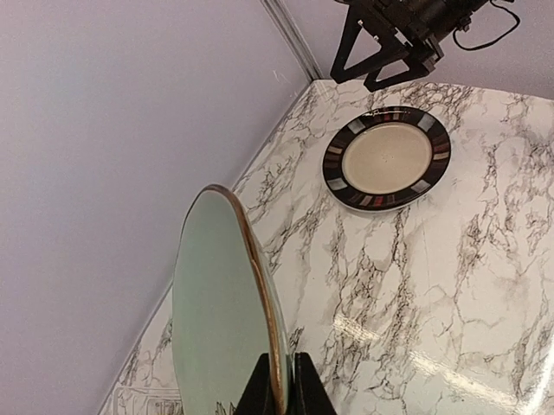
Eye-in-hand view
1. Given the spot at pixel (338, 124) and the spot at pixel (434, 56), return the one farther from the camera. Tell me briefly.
My answer is the spot at pixel (338, 124).
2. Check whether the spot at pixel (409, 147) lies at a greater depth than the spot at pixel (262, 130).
No
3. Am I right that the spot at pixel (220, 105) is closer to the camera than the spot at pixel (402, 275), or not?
No
